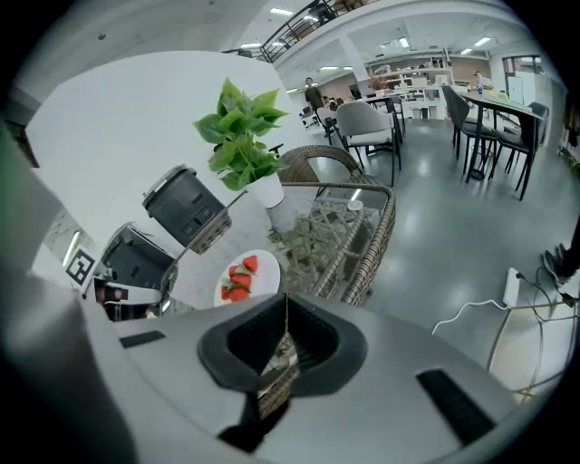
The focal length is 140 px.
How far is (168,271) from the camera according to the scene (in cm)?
47.4

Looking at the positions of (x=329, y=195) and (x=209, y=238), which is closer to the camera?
(x=329, y=195)

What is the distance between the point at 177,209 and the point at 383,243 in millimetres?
1433

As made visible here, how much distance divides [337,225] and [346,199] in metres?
0.075

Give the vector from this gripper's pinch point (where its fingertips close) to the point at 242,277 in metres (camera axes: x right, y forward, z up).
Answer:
(-0.077, 0.121, -0.032)

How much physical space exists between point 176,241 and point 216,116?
75.72 inches

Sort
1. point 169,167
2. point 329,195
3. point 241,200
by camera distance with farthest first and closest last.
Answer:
point 169,167, point 241,200, point 329,195

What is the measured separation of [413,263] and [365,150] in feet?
5.592

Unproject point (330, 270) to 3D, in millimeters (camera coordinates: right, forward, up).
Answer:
(64, 207, -65)

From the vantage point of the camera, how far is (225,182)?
0.345 meters

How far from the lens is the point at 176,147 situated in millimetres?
1194

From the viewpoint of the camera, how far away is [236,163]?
304mm

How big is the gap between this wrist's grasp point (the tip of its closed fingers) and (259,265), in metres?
0.149

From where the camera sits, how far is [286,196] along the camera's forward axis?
42.7 cm

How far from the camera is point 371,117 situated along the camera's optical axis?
74.2 cm

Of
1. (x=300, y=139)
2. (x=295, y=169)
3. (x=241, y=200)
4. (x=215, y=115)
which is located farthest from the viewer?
(x=300, y=139)

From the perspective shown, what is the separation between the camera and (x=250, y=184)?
34.3cm

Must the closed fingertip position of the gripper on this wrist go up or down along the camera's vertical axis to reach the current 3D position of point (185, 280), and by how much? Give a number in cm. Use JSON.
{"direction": "down", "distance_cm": 11.9}

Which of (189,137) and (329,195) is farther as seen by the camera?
(189,137)

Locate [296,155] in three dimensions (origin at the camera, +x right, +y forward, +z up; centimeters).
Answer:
(4.1, 75.6, 44.2)

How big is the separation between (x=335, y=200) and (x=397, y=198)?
1.045 m

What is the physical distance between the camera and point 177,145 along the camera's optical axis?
46.98 inches

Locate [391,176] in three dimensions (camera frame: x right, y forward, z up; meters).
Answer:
(1.045, 1.174, 0.552)

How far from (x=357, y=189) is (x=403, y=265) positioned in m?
0.689

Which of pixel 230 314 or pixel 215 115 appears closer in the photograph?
pixel 230 314

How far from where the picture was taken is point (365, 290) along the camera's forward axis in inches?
6.97

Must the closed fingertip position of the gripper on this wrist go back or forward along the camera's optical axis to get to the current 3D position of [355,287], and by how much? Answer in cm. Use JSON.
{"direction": "forward", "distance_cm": 5.5}
